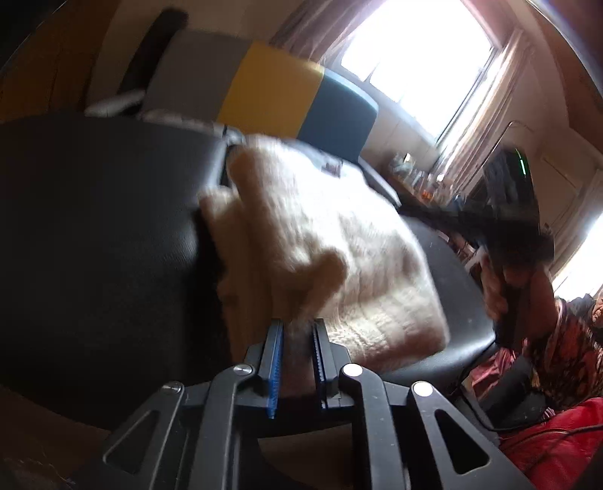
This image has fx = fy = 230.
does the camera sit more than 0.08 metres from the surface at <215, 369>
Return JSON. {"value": true}
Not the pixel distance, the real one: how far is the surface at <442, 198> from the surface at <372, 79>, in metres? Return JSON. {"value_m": 1.016}
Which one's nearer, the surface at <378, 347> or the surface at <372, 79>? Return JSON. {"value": "surface at <378, 347>"}
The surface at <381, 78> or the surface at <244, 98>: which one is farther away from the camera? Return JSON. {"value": "surface at <381, 78>"}
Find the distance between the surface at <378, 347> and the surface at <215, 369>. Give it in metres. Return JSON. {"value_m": 0.112}
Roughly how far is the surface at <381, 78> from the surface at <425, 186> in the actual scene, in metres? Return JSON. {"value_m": 0.808}
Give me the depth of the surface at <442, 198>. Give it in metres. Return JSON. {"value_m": 1.480}
